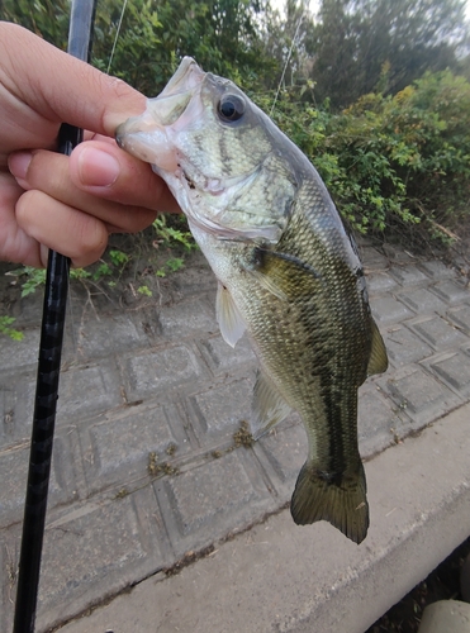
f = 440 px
### Estimate depth: the brick paving stone seen at <213, 499>.
A) 28.5 inches
B) 43.8 inches
B)

